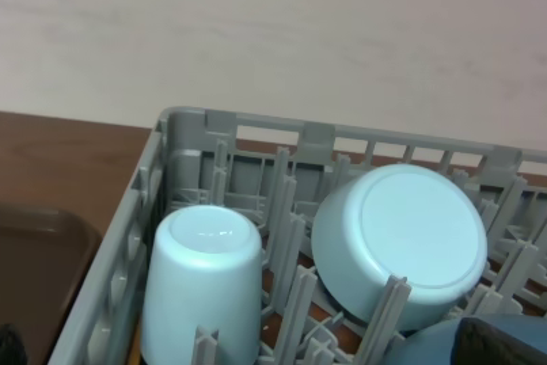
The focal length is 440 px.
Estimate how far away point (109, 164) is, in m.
0.51
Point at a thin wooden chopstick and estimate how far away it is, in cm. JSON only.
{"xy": [133, 364], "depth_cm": 25.9}
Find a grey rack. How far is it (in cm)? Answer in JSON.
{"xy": [103, 296], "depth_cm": 21.0}
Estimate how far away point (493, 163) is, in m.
0.43
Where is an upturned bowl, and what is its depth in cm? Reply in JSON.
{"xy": [402, 242], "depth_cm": 27.9}
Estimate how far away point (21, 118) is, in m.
0.59
